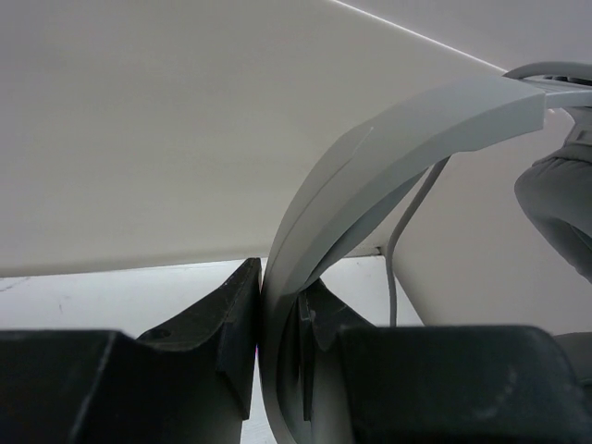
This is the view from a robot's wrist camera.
How far does the camera sit from the grey ear cup near column 555, row 204? Tell me briefly.
Answer: 14 centimeters, roughly.
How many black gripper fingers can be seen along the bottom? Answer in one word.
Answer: Two
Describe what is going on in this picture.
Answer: A black gripper at the bottom of the picture is holding a curved grey band that looks like part of a pair of headphones. The band arches up to the right, where a padded grey piece can be seen. Behind it are plain, pale surfaces.
Measure the straight-line distance from point column 222, row 388 to the grey ear cup near column 555, row 204. Tell me briefly.
Answer: Approximately 14 centimeters.
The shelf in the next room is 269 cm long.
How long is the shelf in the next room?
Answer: The shelf in the next room is 269 cm long.
What's farther from the viewpoint: point column 199, row 137 or the curved white headband near column 370, row 177? Answer in a sentence.
Answer: Point column 199, row 137 is the more distant one.
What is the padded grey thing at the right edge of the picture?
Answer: A headphone ear cup
